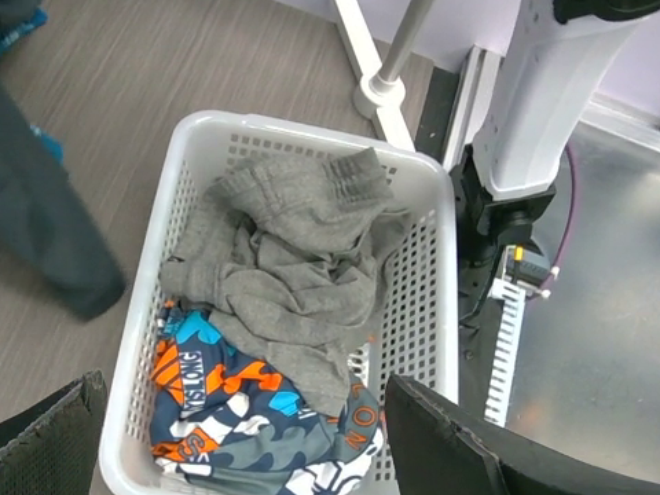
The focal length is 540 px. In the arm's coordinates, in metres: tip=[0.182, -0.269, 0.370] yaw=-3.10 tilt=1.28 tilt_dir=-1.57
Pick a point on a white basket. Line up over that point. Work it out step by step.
White basket: pixel (415, 345)
Where the gripper would land: (208, 482)
Error right in the image ~ 0.180 m
Error up in the image ~ 0.119 m
Image right, in the arm's axes = (cos(yaw), sin(yaw)) = (cos(-3.10), sin(-3.10)) = (-0.999, -0.042)
Image up, in the arm's axes = (-sin(yaw), cos(yaw)) = (0.042, -0.999)
Move = error right * image right + error up * image up = 0.180 * (-0.999, -0.042) + 0.119 * (0.042, -0.999) = (-0.175, -0.126) m
New position = tip + move = (0.182, -0.269) + (-0.175, -0.126) = (0.007, -0.395) m
Distance to move = sqrt((-0.175)**2 + (-0.126)**2) = 0.216 m
Already lined up (within 0.02 m)? 0.216 >= 0.02, so no
